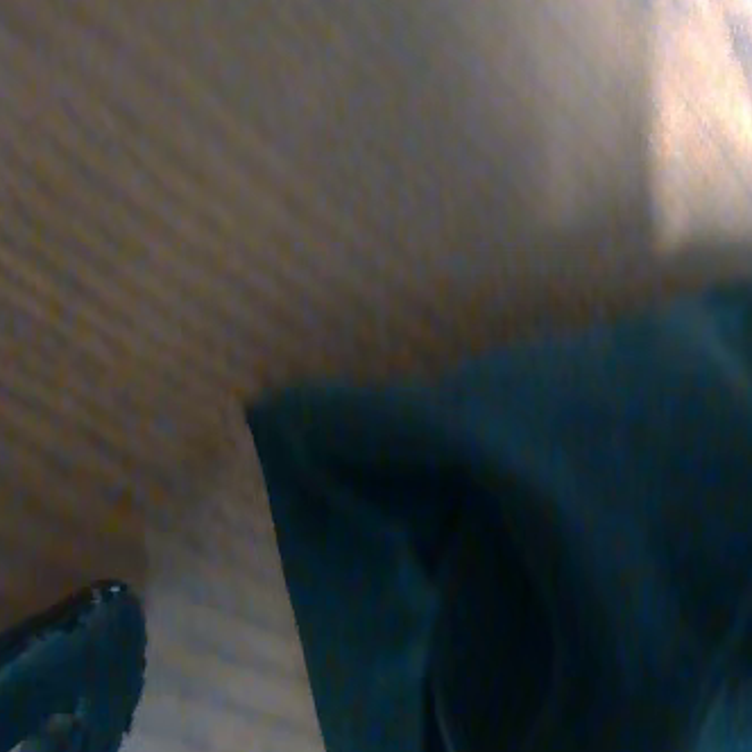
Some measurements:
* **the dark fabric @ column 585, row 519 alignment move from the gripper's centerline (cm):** right: 1.7 and up: 0.0
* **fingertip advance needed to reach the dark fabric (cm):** 2.0
